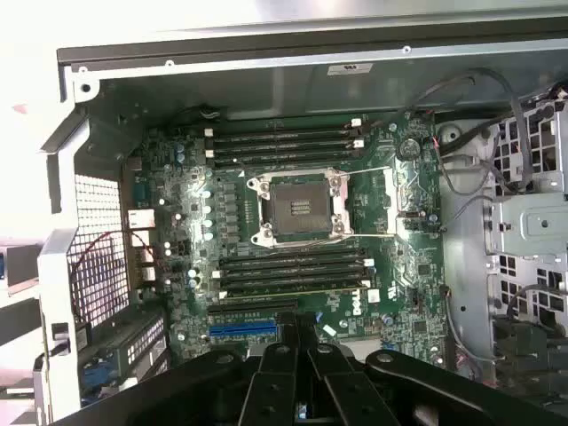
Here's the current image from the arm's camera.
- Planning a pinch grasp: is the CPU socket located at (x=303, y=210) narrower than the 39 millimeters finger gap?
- no
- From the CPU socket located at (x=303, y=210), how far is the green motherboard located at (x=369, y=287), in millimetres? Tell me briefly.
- Best guess: 104 millimeters.
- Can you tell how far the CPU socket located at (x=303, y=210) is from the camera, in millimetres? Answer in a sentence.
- The depth is 353 millimeters.
